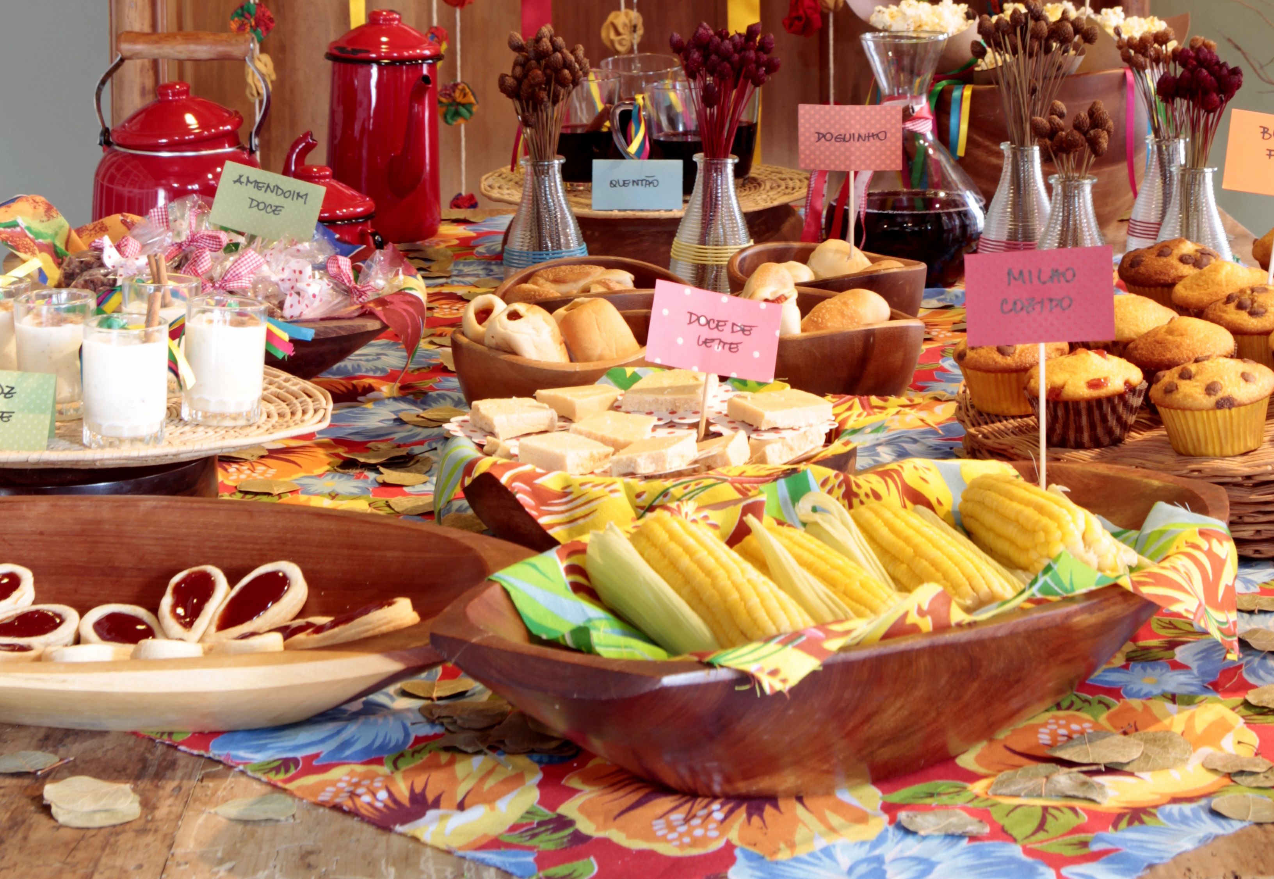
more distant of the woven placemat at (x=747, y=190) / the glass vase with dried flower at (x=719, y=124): woven placemat
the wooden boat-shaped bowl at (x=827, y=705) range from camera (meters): 1.1
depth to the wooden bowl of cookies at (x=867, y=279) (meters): 1.7
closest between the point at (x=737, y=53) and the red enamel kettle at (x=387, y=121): point at (x=737, y=53)
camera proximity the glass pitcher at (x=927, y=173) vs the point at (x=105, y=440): point at (x=105, y=440)
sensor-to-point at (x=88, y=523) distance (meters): 1.2
